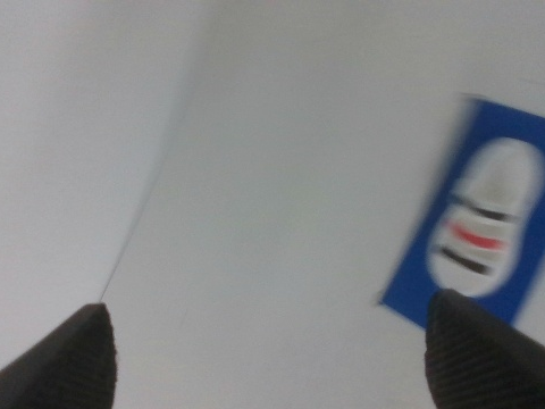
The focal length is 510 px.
Need depth of point (288, 66) from the camera. Answer: About 54.4 cm from the camera.
Need depth of point (250, 66) from the camera. Answer: About 56.6 cm from the camera.
Need depth of point (332, 315) from the camera. Answer: About 47.5 cm from the camera.
